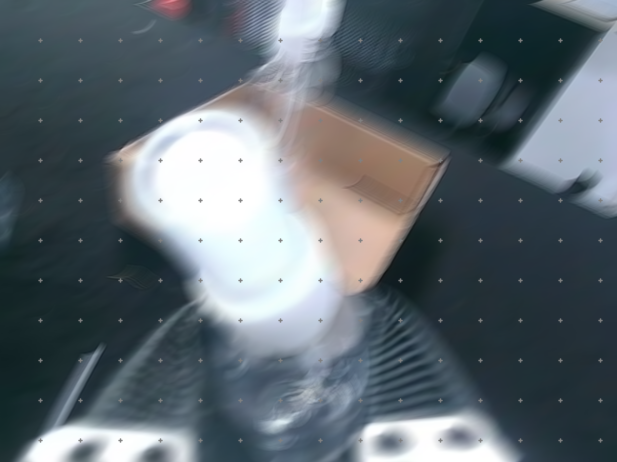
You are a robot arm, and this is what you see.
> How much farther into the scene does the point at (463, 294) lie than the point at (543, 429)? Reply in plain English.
Roughly 5.3 cm farther from the camera.
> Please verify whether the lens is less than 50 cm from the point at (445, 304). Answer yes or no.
Yes
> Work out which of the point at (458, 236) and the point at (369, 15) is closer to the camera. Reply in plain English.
That's the point at (458, 236).
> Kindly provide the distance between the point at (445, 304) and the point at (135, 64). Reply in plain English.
Estimated: 32.2 cm.
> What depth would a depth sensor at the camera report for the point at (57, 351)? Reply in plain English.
I'd say 20.6 cm.
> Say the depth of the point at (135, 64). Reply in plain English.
Depth: 38.3 cm.
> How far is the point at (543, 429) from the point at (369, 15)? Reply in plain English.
They're about 53.0 cm apart.
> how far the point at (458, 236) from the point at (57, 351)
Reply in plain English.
Looks like 25.9 cm.
